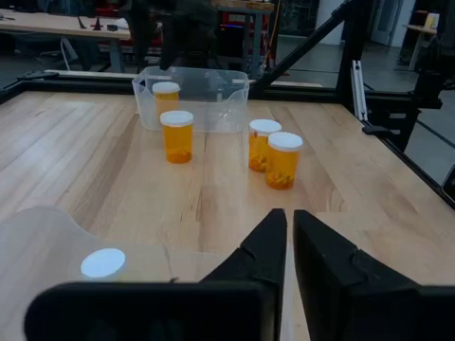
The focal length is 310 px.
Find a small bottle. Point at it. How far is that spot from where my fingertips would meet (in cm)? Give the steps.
Where the fingertips would meet: pixel (294, 227), depth ~ 11.0 cm
Small bottle: pixel (262, 127), depth ~ 43.0 cm
Forward = object depth - fingertip depth = 43.0 - 11.0 = 32.0 cm
Right of the fingertips ~ -1.6 cm
Down from the fingertips ~ -8.4 cm
Distance = sqrt(forward**2 + right**2 + down**2) = sqrt(32.0**2 + (-1.6)**2 + (-8.4)**2) = 33.1 cm
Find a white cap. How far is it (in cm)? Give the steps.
Pixel: (283, 141)
Edge pixels: (268, 141), (302, 141)
Size in pixels = 302 - 268 = 34 px
Real size ~ 4.4 cm
Depth = focal length * real size / size in pixels = 310 * 4.4 / 34 = 40.1 cm
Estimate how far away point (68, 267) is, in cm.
27.7
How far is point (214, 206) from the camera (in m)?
0.376
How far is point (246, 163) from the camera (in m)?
0.478
